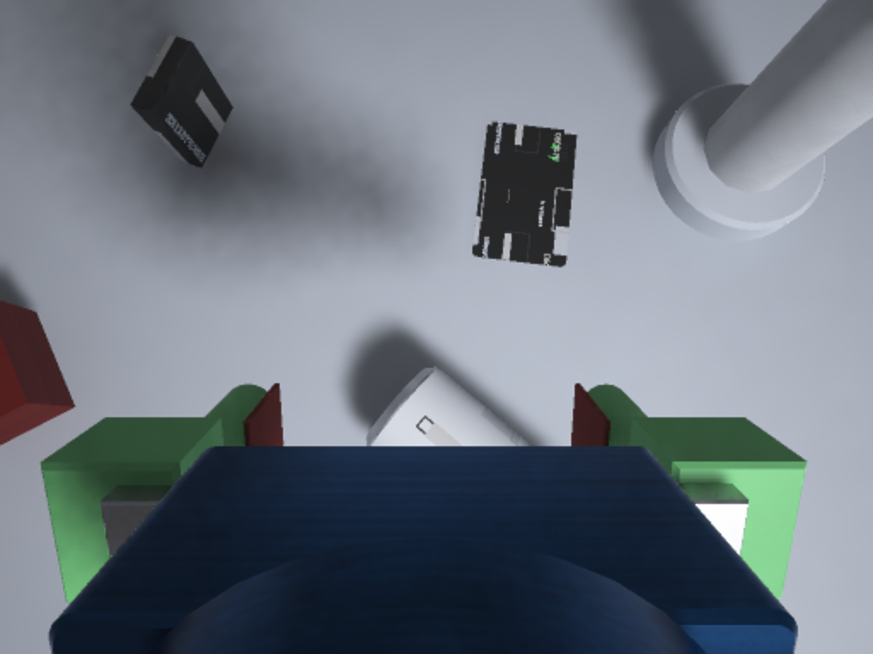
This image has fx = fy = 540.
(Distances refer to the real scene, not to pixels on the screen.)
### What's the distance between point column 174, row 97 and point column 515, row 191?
18.8 cm

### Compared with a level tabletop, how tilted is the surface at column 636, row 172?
0 degrees

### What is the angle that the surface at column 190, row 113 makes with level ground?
90 degrees

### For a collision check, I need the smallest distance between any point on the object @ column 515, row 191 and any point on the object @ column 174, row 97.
15.4 cm

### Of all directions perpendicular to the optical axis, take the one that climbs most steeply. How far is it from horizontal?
11 degrees

